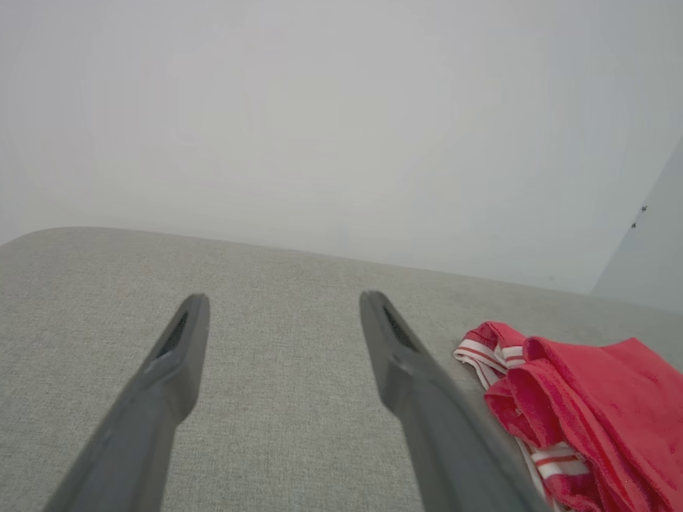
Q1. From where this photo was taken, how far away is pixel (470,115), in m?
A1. approximately 0.639 meters

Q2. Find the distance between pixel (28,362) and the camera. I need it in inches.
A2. approximately 9.9 inches

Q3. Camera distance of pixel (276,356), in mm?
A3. approximately 311 millimeters

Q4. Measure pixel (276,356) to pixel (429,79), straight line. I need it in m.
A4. approximately 0.496 meters

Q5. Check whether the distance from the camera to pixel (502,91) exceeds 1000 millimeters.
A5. nope

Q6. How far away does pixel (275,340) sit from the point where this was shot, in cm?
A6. approximately 32.8 centimeters

